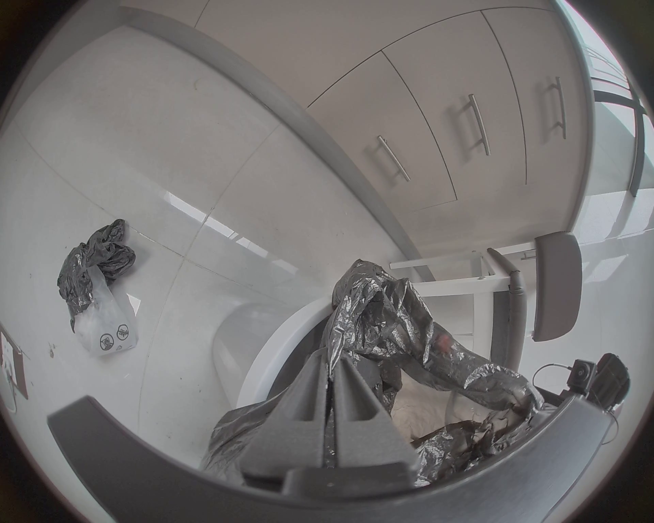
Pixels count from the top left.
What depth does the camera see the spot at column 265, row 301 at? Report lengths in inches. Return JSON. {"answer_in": 14.1}
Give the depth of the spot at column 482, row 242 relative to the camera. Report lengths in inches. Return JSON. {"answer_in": 22.4}
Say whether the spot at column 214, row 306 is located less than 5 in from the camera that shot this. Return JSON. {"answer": false}
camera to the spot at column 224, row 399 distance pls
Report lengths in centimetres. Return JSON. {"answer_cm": 26.0}
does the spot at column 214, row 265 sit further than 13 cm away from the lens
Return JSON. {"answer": true}
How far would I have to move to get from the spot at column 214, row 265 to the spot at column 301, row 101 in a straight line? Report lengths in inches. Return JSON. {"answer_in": 16.3}
